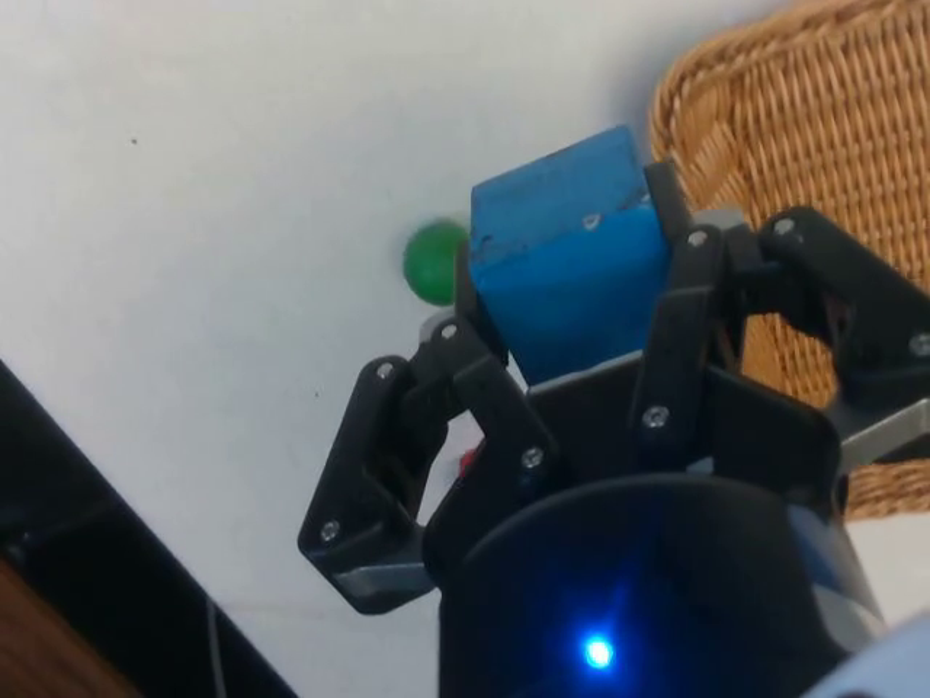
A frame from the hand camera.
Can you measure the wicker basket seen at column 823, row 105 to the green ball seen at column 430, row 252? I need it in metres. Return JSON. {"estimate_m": 0.192}
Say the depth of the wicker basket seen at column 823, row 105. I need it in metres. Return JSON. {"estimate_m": 0.399}
